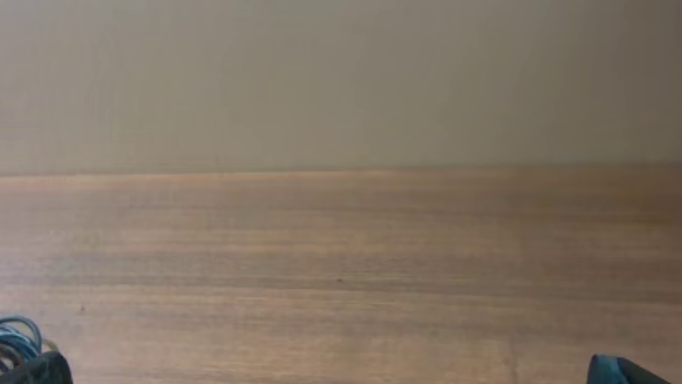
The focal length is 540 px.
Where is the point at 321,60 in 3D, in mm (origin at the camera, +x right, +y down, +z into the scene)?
(-22, -143, 585)

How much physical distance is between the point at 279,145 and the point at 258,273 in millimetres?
219

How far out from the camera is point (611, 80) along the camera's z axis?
567 millimetres

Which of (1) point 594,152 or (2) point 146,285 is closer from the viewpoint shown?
(2) point 146,285

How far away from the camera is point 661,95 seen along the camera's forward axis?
1.870ft

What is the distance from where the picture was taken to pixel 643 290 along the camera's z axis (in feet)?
1.331

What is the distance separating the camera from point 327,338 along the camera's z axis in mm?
379

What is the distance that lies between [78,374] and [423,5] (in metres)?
0.450

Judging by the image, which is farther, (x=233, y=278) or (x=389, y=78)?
(x=389, y=78)

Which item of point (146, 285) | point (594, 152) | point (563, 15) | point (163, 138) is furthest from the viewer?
point (163, 138)

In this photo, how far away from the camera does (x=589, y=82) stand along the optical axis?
570 mm

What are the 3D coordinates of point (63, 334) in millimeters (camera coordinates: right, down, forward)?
(-206, 106, 398)

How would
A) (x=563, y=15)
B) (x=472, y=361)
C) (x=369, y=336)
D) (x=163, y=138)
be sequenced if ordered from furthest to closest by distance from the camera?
(x=163, y=138), (x=563, y=15), (x=369, y=336), (x=472, y=361)

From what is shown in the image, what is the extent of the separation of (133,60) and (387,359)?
1.468ft

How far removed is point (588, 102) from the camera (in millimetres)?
580

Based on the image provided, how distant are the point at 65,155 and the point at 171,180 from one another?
15.0 centimetres

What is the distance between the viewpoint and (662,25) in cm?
53.7

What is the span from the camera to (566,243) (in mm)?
468

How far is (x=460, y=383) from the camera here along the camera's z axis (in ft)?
1.096

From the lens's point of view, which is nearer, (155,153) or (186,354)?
(186,354)

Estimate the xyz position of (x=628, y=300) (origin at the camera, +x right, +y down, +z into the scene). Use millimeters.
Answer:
(210, 79, 395)

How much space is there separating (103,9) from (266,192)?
26.8cm

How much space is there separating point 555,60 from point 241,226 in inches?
14.46
